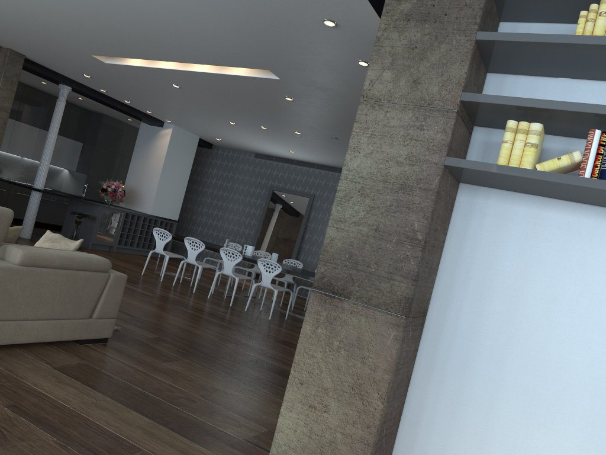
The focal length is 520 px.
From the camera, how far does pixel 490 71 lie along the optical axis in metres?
2.81

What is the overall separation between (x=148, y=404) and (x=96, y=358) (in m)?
0.84

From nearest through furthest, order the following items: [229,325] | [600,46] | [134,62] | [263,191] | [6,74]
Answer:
[600,46] < [229,325] < [134,62] < [6,74] < [263,191]

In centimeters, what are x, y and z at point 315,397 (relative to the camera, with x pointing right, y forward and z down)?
(6, 260, 84)

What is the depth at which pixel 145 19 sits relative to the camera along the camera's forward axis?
17.5 feet

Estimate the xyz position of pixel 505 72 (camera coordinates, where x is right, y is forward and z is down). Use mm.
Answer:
(1073, 2777, -819)

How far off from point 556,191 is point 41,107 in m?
11.9

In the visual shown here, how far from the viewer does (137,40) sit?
610cm

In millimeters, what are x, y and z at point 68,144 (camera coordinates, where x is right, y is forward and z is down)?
(-5597, 12517, -1969)

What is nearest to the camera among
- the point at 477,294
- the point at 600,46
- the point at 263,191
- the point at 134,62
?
the point at 600,46

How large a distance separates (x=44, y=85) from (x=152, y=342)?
8237 mm

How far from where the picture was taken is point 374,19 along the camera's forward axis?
13.1 feet

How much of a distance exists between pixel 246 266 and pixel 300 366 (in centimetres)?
964

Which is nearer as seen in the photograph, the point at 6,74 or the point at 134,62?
the point at 134,62

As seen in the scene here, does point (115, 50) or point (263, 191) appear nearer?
point (115, 50)

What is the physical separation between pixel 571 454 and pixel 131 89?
333 inches

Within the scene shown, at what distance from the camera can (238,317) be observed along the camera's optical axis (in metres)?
7.08

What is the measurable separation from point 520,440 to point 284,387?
225cm

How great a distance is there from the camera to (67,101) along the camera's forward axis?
12.3 m

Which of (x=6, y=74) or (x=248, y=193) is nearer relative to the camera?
(x=6, y=74)

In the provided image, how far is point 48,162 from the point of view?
31.7 ft

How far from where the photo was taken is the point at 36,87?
37.6 ft

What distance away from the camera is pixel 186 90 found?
799 cm
